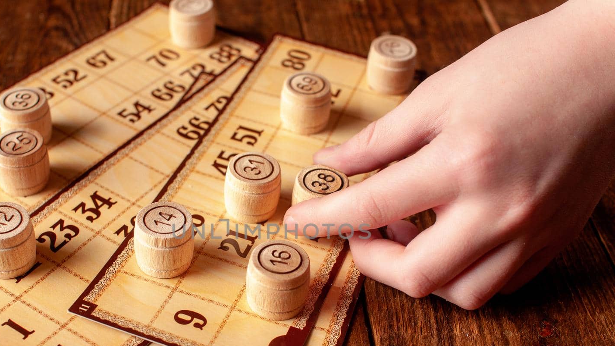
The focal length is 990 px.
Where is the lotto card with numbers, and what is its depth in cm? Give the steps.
Position in the image: (230, 243)
Edges: (173, 345), (333, 50)
Size in pixels = sqrt((333 - 173)^2 + (345 - 50)^2) = 336 px
Actual size: about 15.0 cm
Distance from the camera = focal length * actual size / size in pixels = 990 * 15.0 / 336 = 44.2 cm
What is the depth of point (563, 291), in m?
0.44
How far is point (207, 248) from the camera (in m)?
0.44
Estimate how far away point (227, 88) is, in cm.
54.5
